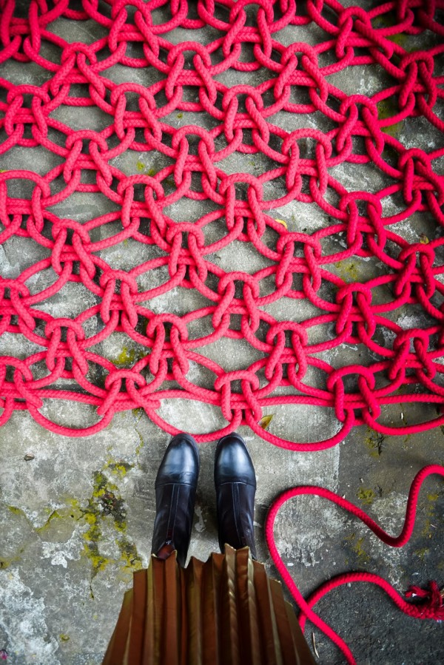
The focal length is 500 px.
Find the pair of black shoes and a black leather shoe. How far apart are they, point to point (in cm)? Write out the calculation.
Pair of black shoes: at (186, 493), depth ≈ 101.5 cm
Black leather shoe: at (176, 498), depth ≈ 100.5 cm
Difference across the image ≈ 2.0 cm
Depth difference = 101.5 - 100.5 = 1.0 cm
Straight-line distance = √(difference across the image² + depth difference²) = √(2.0² + 1.0²) = 2.2 cm
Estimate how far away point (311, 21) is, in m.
1.04
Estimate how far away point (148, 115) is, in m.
0.96
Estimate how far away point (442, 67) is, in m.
1.04
